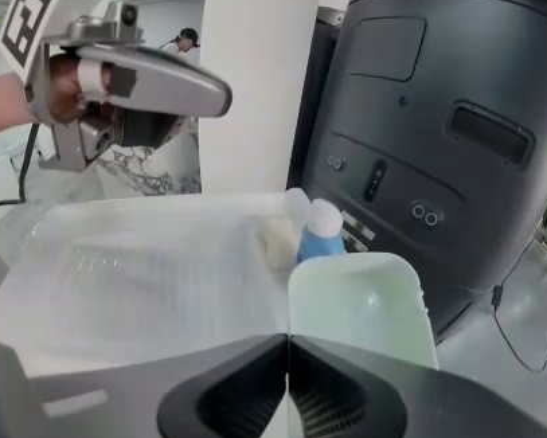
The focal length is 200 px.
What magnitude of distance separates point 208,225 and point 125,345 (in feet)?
0.641

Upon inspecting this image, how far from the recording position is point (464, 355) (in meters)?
0.383

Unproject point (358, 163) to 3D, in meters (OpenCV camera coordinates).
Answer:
(0.176, -0.120, 0.401)

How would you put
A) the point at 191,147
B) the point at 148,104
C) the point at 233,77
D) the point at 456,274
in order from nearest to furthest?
1. the point at 148,104
2. the point at 456,274
3. the point at 233,77
4. the point at 191,147

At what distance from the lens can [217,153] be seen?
49.2cm

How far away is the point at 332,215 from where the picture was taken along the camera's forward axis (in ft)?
0.523

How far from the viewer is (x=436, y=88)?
0.234 meters

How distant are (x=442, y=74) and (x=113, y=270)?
552mm

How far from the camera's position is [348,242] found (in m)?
0.458

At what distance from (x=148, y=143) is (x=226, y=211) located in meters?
0.180

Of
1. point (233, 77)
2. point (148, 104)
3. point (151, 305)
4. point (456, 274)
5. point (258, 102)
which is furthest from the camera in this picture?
point (258, 102)

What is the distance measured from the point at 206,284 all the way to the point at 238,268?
0.045 m

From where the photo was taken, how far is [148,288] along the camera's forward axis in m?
0.220

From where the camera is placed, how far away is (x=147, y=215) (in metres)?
0.301

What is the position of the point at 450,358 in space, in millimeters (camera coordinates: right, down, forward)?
(522, 405, 388)

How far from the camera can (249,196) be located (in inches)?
14.20

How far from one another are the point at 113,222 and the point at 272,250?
25.8cm

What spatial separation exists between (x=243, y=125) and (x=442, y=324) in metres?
0.638

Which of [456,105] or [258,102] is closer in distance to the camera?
[456,105]

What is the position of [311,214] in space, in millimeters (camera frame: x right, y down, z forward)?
(31, -4, 167)

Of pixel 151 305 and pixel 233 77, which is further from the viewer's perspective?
pixel 233 77

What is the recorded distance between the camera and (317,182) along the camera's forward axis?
528 millimetres

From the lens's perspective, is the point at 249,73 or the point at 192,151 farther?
the point at 192,151
